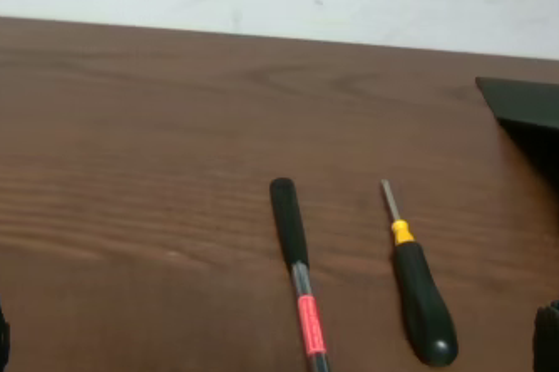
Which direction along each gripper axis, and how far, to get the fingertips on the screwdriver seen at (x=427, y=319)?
Using the gripper's own axes, the move from the fingertips to the screwdriver seen at (x=427, y=319) is 8.0 centimeters to the right, 13.7 centimeters down and 13.8 centimeters forward.

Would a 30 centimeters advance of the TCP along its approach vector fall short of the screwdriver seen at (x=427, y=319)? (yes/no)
no

